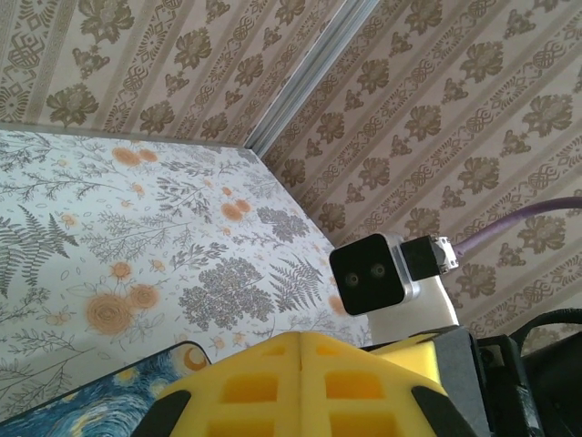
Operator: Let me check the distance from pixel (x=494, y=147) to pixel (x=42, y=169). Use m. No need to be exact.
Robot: Around 0.68 m, point to point.
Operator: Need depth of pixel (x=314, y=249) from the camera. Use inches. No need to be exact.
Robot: Close to 27 in.
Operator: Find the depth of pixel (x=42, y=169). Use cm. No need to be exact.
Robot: 42 cm from the camera.
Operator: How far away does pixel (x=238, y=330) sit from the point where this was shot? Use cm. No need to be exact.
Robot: It's roughly 43 cm from the lens.
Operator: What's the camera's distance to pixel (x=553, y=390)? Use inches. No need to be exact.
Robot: Around 7 in.
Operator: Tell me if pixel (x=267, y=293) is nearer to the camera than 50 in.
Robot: Yes.
